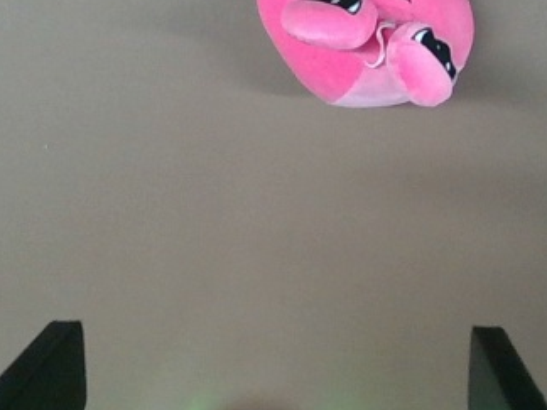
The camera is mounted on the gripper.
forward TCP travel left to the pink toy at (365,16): 27.3 centimeters
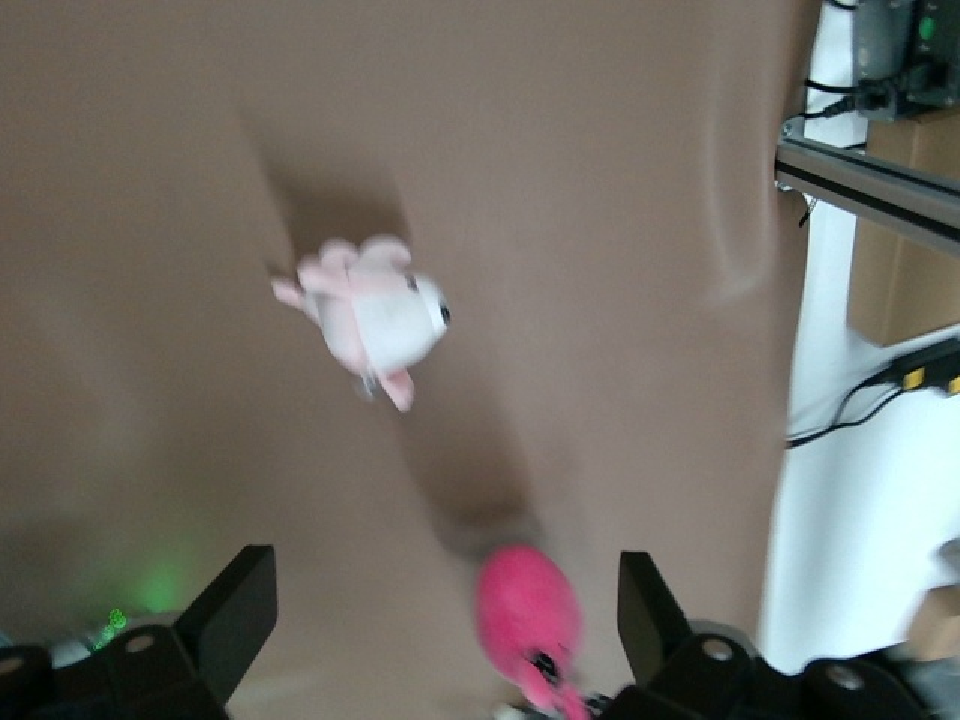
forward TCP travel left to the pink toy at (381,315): 34.7 centimeters
